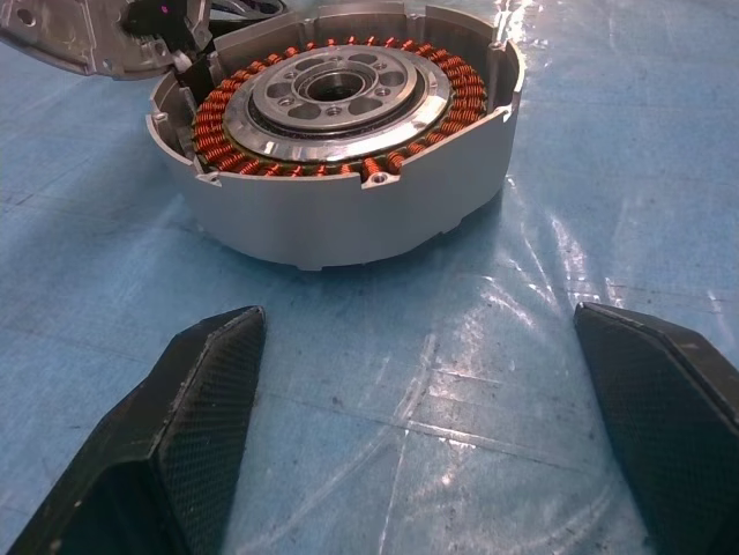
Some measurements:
The distance separating the surface at (173,400) and the surface at (393,409) is roughly 4.5 centimeters.
The distance from the surface at (646,289) to the surface at (45,335) is 14.8 centimeters.
The estimated distance from the surface at (482,415) to the surface at (674,389) is 3.5 centimeters.
Seen from the camera, the surface at (646,289) lies at a depth of 10.7 centimeters.
Relative to the camera, the surface at (393,409) sits at a depth of 9.4 centimeters.
